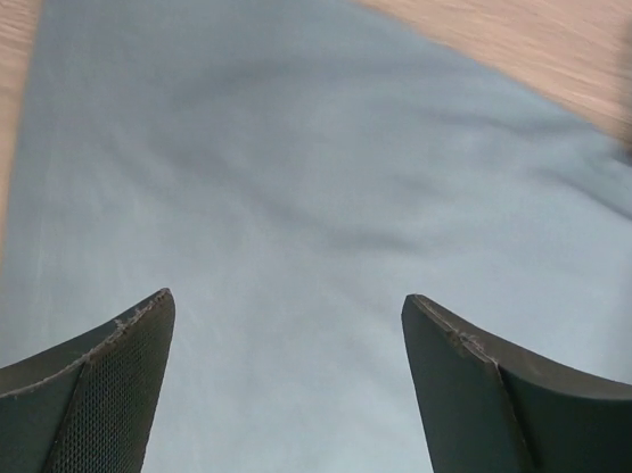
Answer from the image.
Need the closer of the spot at pixel x=126, y=423 and the cloth at pixel x=312, y=173 to the camera. Use a full sentence.
=> Of the cloth at pixel x=312, y=173 and the spot at pixel x=126, y=423, the one nearer the lens is the spot at pixel x=126, y=423.
Check which of the spot at pixel x=383, y=181 and the spot at pixel x=33, y=51 is farther from the camera. Use a full sentence.
=> Checking the spot at pixel x=383, y=181 against the spot at pixel x=33, y=51, the farther from the camera turns out to be the spot at pixel x=383, y=181.
how far is the spot at pixel x=565, y=467 from the spot at pixel x=33, y=51 in real life
Use a full sentence.
=> Going straight from the spot at pixel x=33, y=51 to the spot at pixel x=565, y=467 covers 215 millimeters.
What's the as-the-crow-flies distance from the cloth at pixel x=312, y=173 to the spot at pixel x=126, y=423? Use a full sentence.
=> Taking depth into account, the cloth at pixel x=312, y=173 and the spot at pixel x=126, y=423 are 162 millimeters apart.
how far away is the spot at pixel x=604, y=340 from the camera in this shot
Use a full sentence.
=> Along the camera's viewing axis, the spot at pixel x=604, y=340 is 391 millimeters out.
camera to the spot at pixel x=565, y=467 longer than camera to the spot at pixel x=384, y=43? (Y/N)
=> N
Say the depth of the spot at pixel x=182, y=437. Use a full sentence.
=> Judging by eye, the spot at pixel x=182, y=437 is 254 millimeters from the camera.
